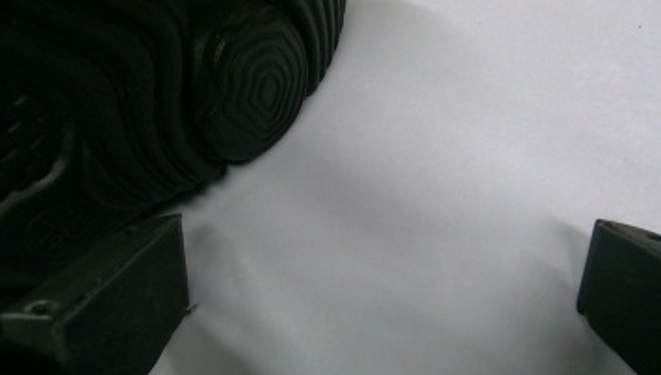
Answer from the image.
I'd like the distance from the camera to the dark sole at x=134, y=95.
The camera is 0.072 m from the dark sole at x=134, y=95.
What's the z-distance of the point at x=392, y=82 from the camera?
I'd estimate 0.129 m.
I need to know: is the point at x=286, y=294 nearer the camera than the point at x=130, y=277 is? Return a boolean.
false
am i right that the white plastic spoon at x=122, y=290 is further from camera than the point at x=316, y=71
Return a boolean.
There isn't a white plastic spoon in this view.
